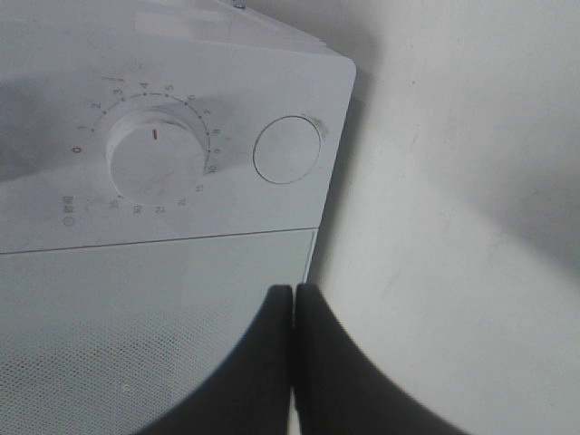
Q1. Find the true width of the round button.
a. 0.7 inches b. 0.3 inches c. 0.1 inches d. 1.4 inches
A1. d.

Q2. Could you estimate how far the round button is from the camera?
a. 5.2 inches b. 8.6 inches
A2. b.

